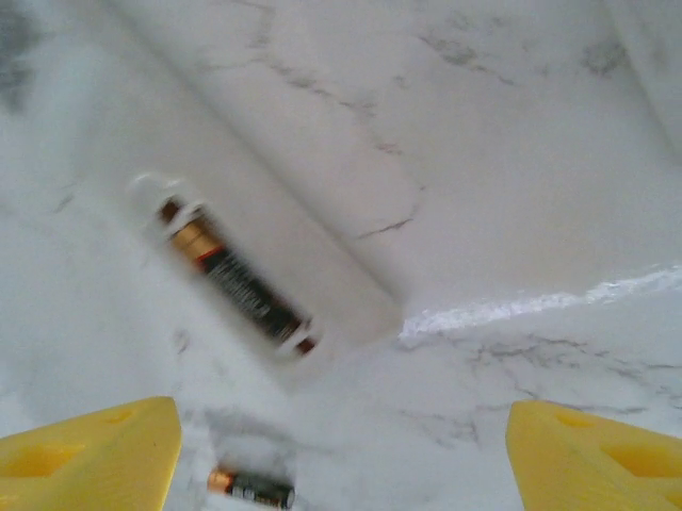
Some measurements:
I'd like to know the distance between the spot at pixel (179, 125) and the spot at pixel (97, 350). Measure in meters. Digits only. 0.143
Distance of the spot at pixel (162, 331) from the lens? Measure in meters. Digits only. 0.177
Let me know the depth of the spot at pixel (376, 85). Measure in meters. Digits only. 0.107
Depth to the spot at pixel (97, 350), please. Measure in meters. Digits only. 0.199
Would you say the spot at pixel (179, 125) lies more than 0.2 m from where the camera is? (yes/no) no
